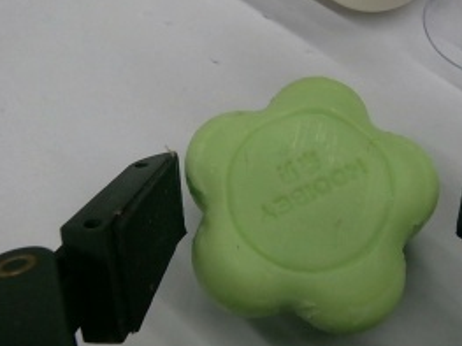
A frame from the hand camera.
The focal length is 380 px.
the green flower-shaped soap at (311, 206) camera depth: 0.086 m
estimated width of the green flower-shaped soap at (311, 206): 0.058 m
